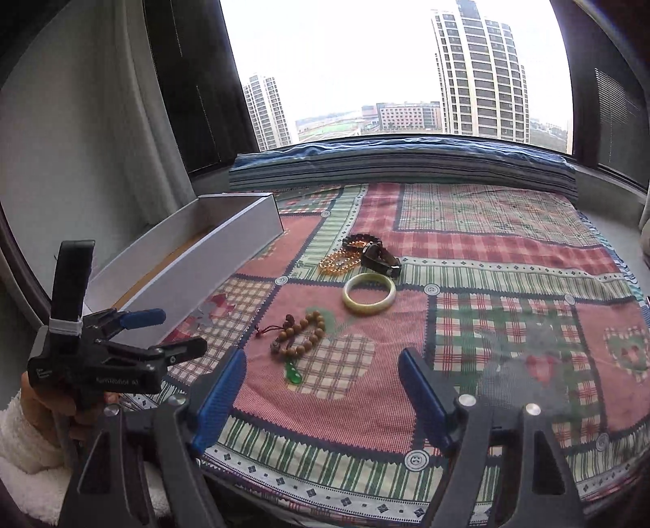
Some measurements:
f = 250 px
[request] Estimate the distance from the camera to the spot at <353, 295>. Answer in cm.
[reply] 36.8
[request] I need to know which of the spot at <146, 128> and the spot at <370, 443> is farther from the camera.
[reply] spot at <146, 128>
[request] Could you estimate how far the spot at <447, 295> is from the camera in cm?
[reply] 32.5
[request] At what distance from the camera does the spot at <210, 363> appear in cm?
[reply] 31.3
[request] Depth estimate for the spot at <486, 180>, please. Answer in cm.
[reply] 54.4
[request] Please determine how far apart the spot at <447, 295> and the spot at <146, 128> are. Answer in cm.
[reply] 115.6
